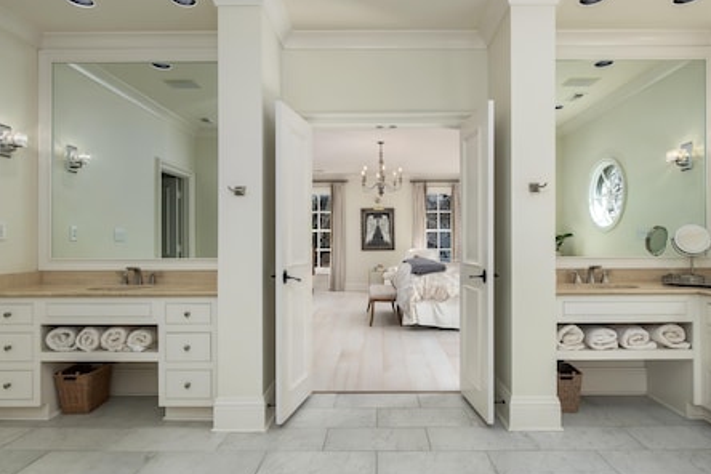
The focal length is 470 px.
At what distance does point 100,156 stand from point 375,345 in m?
3.17

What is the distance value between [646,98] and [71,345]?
434cm

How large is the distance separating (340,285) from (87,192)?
283 inches

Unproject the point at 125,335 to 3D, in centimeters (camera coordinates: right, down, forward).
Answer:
(-145, 63, 308)

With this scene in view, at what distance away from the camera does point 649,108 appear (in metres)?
3.40

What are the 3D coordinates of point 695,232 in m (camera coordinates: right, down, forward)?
(2.39, -0.03, 3.16)

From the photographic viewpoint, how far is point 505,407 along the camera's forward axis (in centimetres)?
292

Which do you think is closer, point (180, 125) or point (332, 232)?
point (180, 125)

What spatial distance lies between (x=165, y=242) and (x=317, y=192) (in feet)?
23.7

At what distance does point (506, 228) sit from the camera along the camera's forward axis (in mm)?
2951

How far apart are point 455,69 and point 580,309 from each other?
1.91 m

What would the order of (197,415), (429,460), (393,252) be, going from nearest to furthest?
(429,460) → (197,415) → (393,252)

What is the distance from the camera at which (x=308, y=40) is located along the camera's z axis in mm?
3478

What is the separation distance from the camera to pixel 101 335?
3128 mm

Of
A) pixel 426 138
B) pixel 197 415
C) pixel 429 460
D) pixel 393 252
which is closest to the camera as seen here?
pixel 429 460

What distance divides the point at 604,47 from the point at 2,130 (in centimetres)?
419

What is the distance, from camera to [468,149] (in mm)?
3257

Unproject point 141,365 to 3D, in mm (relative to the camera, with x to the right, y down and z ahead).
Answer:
(-1545, 941, 3516)

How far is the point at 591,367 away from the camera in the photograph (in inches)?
133

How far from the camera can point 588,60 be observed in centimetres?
337

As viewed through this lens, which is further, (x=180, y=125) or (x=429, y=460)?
(x=180, y=125)

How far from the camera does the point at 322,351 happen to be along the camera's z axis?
490 cm
